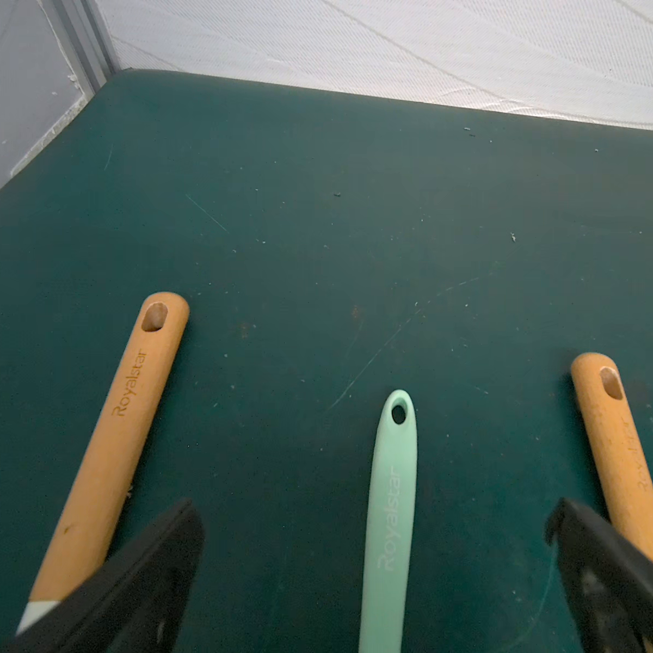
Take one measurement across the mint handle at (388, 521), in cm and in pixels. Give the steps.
True size: about 1.8 cm
Endpoints: (367, 520), (413, 524)
Size in the image = sqrt((413 - 367)^2 + (524 - 520)^2) = 46 px
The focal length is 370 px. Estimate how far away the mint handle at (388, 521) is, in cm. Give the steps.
Depth = focal length * true size / size in the image = 370 * 1.8 / 46 = 14.5 cm
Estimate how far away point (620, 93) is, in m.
0.371
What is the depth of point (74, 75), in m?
0.341
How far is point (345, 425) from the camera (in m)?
0.172
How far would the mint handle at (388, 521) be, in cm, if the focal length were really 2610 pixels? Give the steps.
Depth = focal length * true size / size in the image = 2610 * 1.8 / 46 = 102.1 cm
